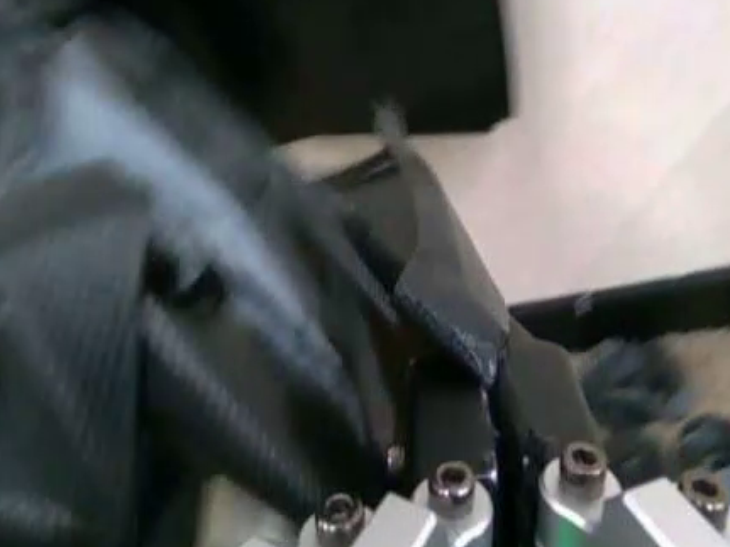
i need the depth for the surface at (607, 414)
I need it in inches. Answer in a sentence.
From the lens, the surface at (607, 414) is about 17.0 in away.
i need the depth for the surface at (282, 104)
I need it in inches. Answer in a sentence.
From the lens, the surface at (282, 104) is about 15.7 in away.
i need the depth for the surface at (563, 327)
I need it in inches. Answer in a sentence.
From the lens, the surface at (563, 327) is about 18.8 in away.
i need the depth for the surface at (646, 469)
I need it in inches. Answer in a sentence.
From the lens, the surface at (646, 469) is about 15.4 in away.
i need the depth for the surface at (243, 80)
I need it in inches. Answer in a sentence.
From the lens, the surface at (243, 80) is about 15.3 in away.
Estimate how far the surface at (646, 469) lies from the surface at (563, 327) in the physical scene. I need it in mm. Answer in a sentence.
From the surface at (563, 327) to the surface at (646, 469) it is 119 mm.
